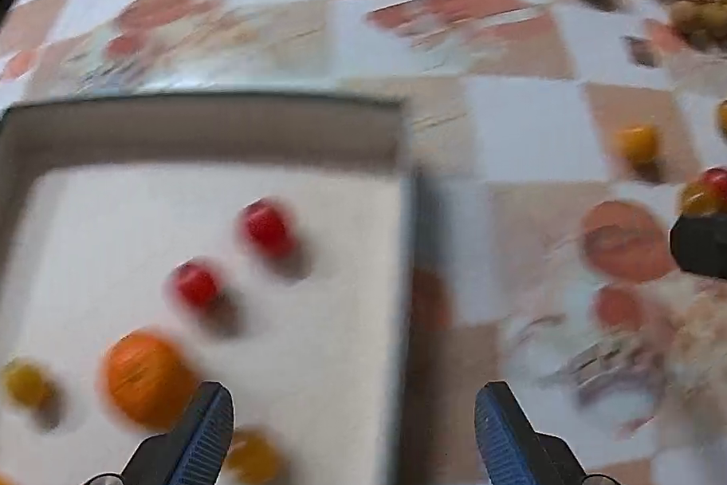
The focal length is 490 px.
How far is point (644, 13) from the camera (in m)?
0.256
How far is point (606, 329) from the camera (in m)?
0.188
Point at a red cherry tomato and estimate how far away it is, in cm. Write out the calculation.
Location: (266, 227)
Endpoints: (254, 203), (281, 257)
Apparent span = √((281 − 254)² + (257 − 203)²) = 60 px
True span ≈ 2.3 cm
Depth = focal length × true span ÷ apparent span = 490 × 2.3 ÷ 60 = 18.8 cm
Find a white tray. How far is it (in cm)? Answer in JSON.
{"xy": [89, 199], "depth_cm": 21.5}
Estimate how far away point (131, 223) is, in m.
0.209
